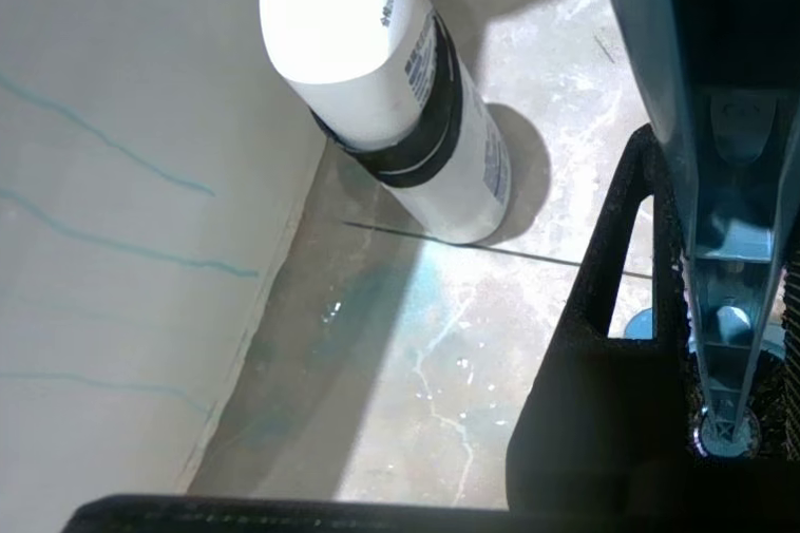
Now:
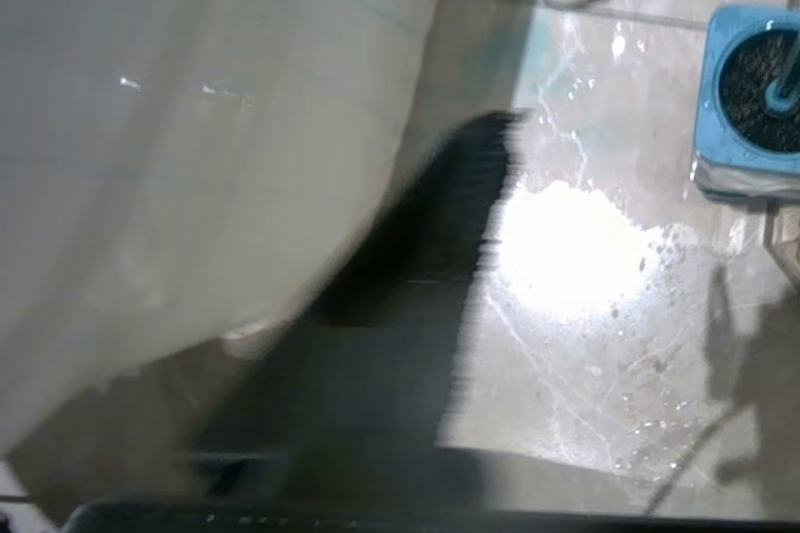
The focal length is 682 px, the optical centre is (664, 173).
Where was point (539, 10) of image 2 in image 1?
[429, 244]
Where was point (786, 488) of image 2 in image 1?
out of view
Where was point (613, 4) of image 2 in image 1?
[525, 241]
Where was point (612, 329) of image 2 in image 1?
out of view
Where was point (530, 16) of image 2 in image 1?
[416, 253]
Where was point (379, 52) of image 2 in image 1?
[185, 314]
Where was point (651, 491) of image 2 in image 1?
out of view
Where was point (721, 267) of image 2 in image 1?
out of view
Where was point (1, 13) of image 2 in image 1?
out of view
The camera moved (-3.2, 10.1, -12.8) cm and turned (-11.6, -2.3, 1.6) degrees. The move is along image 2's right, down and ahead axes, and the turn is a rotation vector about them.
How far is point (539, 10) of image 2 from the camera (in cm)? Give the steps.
Same point in image 1: (429, 244)
Lens distortion: small
Corrected for the turn = (429, 244) rotated by (11.6, 2.3, -1.6) degrees = (460, 112)
Disparity in y = 112 - 10 = 102 px
Pixels from centre = 112 - 173 = -61 px
Depth = (focal length * move down - pixels from centre * move ahead) / disparity = (682 * 10.1 - (-61) * (-12.8)) / 102 = (6888.2 - 780.8) / 102 = 6107.4 / 102 = 59.9 cm
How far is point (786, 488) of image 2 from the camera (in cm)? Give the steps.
Same point in image 1: out of view, so can't triangulate
Estimated depth ~ 53.8 cm
